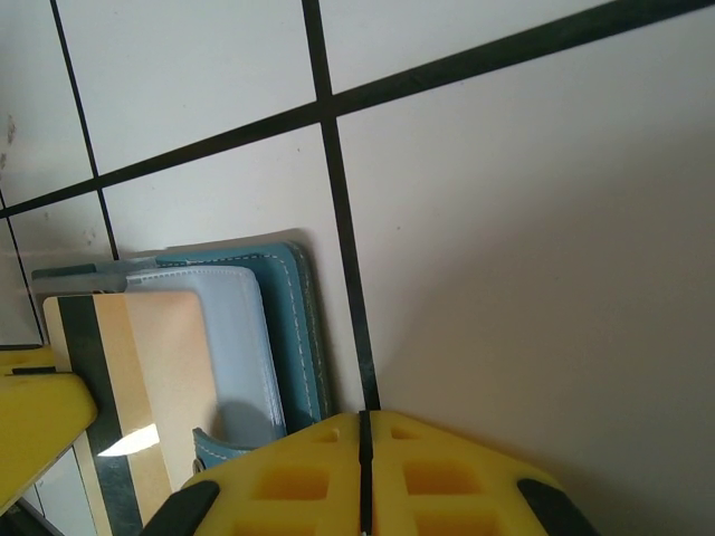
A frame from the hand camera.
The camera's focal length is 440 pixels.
Let me know the depth of the tan card at (162, 374). (Unit: centimetres) Leave out the unit.
Answer:
12.2
Compare the spot at pixel (186, 412) with the spot at pixel (104, 392): which one is closer to the camera?
Answer:
spot at pixel (186, 412)
Say which is more distant from the camera: the spot at pixel (463, 256) or the spot at pixel (133, 452).
Answer:
spot at pixel (133, 452)
